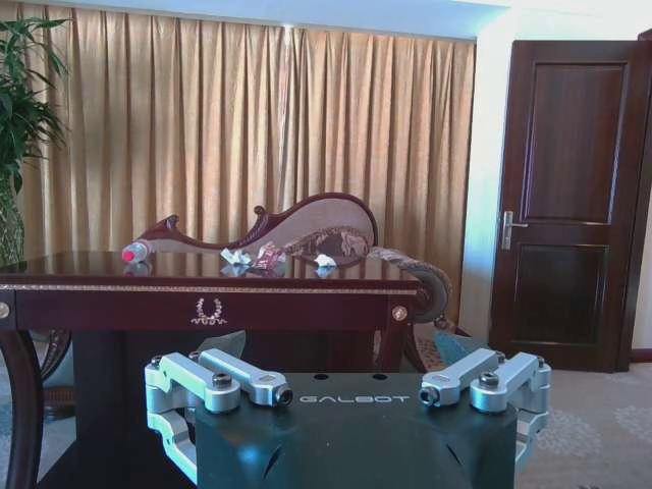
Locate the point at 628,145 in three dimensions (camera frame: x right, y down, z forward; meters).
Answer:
(1.830, -0.605, 2.358)

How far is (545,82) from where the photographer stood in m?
2.391

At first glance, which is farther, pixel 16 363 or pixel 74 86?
pixel 74 86

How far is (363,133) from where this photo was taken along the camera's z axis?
3.260 meters

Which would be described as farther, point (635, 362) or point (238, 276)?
point (635, 362)

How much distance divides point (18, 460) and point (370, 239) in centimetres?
211.4

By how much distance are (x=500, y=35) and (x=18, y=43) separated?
3010mm

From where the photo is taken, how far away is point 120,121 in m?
3.001

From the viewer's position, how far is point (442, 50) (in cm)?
326.5

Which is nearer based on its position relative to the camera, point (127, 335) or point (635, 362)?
point (127, 335)

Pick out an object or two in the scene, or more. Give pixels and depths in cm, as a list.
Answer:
- bottle (136,252): 120.6 cm
- desk (203,295): 108.5 cm

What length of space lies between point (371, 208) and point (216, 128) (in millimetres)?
1385

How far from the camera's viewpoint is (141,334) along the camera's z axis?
146.3 cm

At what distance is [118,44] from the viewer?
293.3 centimetres

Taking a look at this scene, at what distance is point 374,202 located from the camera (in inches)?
130.97

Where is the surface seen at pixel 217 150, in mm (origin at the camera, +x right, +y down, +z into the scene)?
(-808, -751, 3102)

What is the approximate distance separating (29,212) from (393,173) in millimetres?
2853

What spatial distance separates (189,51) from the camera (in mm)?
3006
